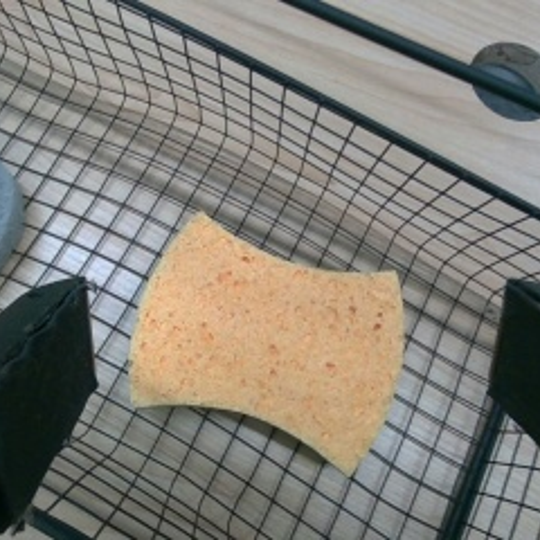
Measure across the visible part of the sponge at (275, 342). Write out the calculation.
True span ≈ 10.0 cm
Edge pixels: (142, 298), (396, 382)
Span in the image = √((396 - 142)² + (382 - 298)²) = 268 px
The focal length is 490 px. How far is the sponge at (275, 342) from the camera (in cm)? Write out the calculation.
Distance from the camera = focal length · true span / span in the image = 490 · 10.0 / 268 = 18.3 cm
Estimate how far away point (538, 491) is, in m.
0.201
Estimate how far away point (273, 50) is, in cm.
25.5
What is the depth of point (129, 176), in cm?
22.9
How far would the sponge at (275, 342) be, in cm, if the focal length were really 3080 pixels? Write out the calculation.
Distance from the camera = focal length · true span / span in the image = 3080 · 10.0 / 268 = 114.9 cm
